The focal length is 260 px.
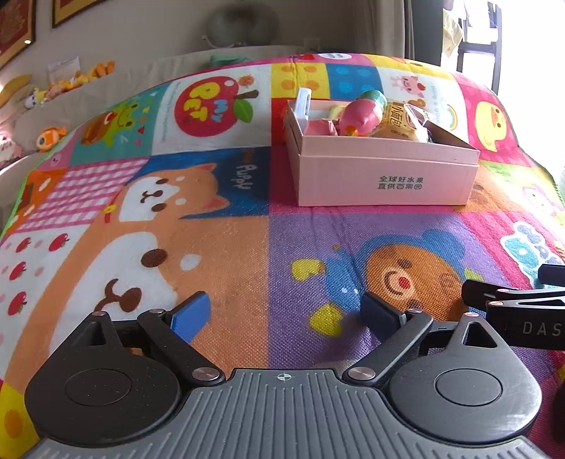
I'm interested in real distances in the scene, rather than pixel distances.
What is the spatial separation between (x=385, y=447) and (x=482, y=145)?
59.2 centimetres

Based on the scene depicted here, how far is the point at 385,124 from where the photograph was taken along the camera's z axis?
0.24 m

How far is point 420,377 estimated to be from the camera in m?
0.05

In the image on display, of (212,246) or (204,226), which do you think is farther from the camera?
(204,226)

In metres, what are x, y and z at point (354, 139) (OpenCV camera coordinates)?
(0.059, -0.078, 0.205)

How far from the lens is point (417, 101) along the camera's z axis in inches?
15.64

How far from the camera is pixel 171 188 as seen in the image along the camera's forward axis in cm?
28.2

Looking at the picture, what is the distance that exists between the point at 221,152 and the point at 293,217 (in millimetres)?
194

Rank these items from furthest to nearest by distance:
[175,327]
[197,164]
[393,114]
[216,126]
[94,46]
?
1. [94,46]
2. [216,126]
3. [197,164]
4. [393,114]
5. [175,327]

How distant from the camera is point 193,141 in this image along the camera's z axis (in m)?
0.38

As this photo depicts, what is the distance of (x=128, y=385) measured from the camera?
0.162 ft

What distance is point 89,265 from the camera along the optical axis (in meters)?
0.18

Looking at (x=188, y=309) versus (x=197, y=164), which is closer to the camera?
(x=188, y=309)

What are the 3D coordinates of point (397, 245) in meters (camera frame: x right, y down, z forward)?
(0.091, 0.009, 0.198)

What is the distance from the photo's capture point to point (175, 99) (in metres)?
0.39

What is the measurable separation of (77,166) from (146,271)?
1.211 ft

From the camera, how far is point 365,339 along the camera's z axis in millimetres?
135

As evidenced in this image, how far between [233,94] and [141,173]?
0.20m

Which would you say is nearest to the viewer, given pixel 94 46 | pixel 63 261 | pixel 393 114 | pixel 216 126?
pixel 63 261

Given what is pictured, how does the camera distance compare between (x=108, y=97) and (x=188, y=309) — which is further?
(x=108, y=97)

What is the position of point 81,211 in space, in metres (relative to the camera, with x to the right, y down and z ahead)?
(-0.249, -0.028, 0.254)

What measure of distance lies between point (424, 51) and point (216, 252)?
43.36 inches

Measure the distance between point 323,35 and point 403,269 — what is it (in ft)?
4.05
